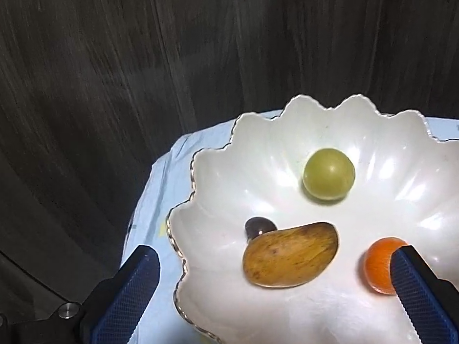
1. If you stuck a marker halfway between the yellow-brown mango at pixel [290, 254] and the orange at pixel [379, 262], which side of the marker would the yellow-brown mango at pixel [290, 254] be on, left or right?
left
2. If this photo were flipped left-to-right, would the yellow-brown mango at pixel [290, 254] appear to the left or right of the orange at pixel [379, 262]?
right
